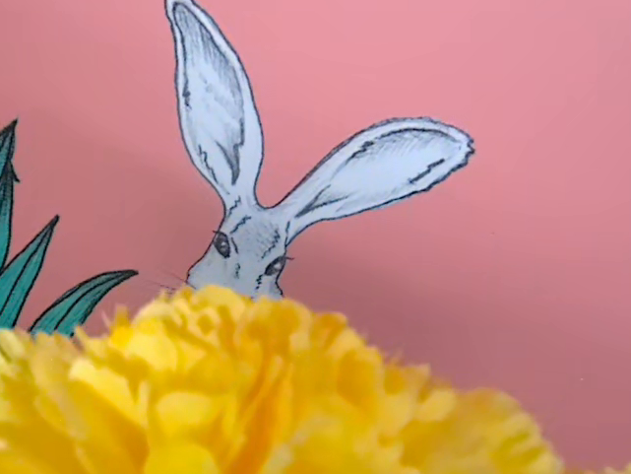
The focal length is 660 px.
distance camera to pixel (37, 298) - 45.6cm
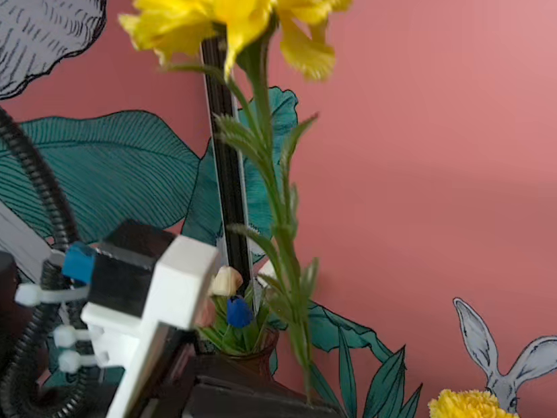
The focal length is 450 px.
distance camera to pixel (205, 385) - 24.4cm
